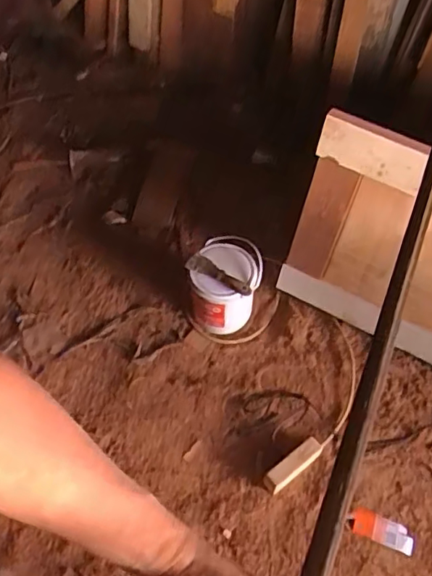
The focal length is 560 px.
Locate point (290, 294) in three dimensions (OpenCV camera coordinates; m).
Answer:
(0.219, 0.019, 1.636)

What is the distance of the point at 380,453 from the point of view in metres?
1.39

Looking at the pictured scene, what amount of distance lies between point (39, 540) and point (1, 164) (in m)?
1.29

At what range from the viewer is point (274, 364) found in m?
1.50

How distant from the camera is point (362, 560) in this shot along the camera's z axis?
128.8cm

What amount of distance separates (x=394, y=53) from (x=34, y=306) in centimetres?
182.1

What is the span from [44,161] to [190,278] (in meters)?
0.88

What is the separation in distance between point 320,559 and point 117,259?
4.142ft

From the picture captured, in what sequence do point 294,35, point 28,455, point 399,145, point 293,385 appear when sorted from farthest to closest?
1. point 294,35
2. point 293,385
3. point 399,145
4. point 28,455

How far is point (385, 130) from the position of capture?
121.4 cm

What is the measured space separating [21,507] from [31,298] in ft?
4.45

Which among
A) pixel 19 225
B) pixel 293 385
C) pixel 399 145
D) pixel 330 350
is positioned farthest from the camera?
pixel 19 225

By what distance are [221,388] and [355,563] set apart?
1.720 ft

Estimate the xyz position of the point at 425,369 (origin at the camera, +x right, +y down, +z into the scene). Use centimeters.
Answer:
(57.8, 22.7, 153.1)

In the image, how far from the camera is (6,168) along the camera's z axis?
1939 millimetres

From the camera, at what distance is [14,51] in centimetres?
227.4

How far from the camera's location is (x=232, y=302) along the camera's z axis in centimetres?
148.4

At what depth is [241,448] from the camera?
136.4cm

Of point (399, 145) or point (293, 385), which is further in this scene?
point (293, 385)

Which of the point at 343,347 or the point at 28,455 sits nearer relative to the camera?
the point at 28,455

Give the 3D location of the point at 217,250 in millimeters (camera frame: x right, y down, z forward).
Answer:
(3, -106, 1569)

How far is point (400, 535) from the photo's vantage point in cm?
128.9

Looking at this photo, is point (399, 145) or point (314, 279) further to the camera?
point (314, 279)
